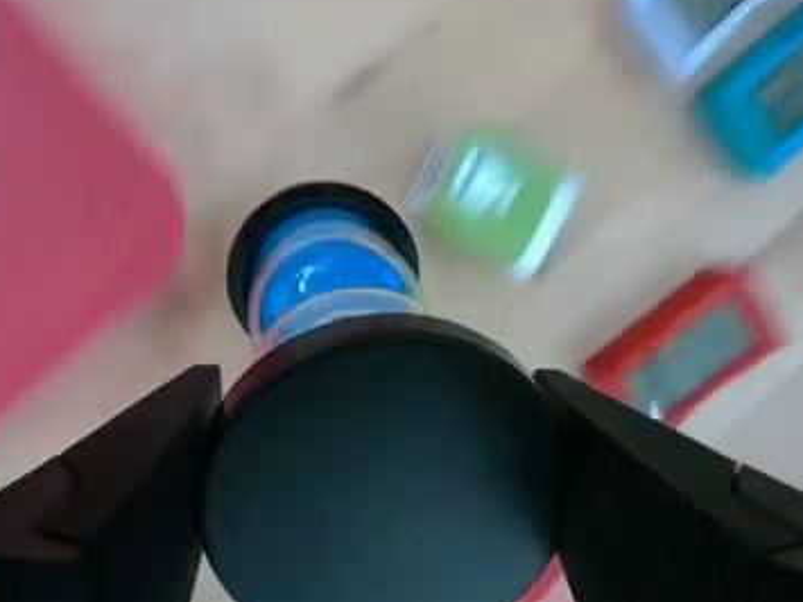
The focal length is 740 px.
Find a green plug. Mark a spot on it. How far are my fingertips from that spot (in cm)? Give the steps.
Where the fingertips would meet: at (371, 400), depth ≈ 11.0 cm
Green plug: at (491, 200), depth ≈ 20.7 cm
Forward = object depth - fingertip depth = 20.7 - 11.0 = 9.7 cm
Right of the fingertips ≈ 4.3 cm
Down from the fingertips ≈ -3.9 cm
Total distance = sqrt(forward^2 + right^2 + down^2) = sqrt(9.7^2 + 4.3^2 + (-3.9)^2) = 11.3 cm
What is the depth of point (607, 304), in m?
0.255
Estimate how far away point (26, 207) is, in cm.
22.0
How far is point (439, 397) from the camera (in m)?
0.087
